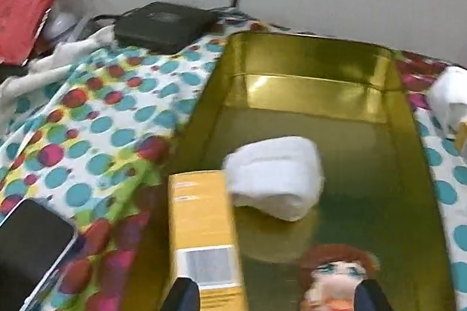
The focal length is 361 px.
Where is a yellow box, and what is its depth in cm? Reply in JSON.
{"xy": [205, 238], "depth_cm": 16.8}
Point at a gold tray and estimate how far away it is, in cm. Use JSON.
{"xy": [434, 218], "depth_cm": 19.2}
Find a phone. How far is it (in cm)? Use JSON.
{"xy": [0, 291], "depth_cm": 18.3}
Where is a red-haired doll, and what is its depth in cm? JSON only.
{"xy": [331, 303], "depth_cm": 15.8}
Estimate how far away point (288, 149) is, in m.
0.223
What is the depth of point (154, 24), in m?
0.401
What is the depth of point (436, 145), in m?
0.308
